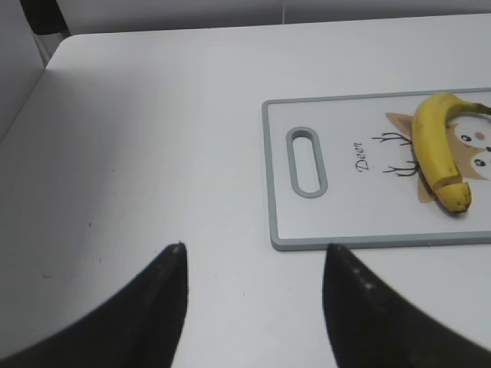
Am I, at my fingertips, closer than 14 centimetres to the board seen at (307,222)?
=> No.
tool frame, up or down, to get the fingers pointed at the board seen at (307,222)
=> Down.
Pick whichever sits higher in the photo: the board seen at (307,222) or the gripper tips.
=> The board seen at (307,222).
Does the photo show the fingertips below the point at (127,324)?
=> No.
